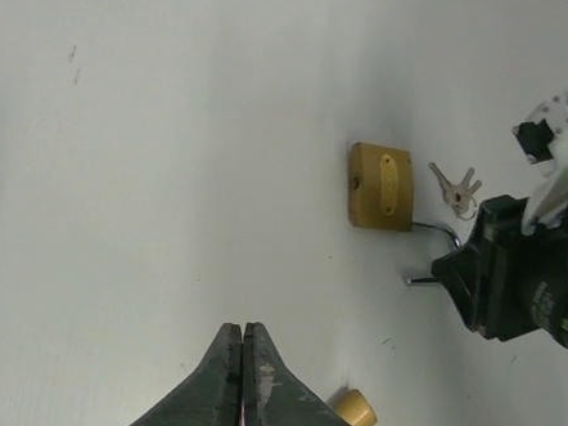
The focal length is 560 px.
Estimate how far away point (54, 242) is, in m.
0.35
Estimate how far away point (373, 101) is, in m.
0.46
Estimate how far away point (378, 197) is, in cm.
43.3
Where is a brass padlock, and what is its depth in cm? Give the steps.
Position in the image: (379, 165)
Edges: (381, 147), (381, 228)
Size in the image = 228 − 147 = 81 px
Actual size ≈ 6.4 cm
Distance from the camera = focal length × actual size / size in the image = 560 × 6.4 / 81 = 44.2 cm
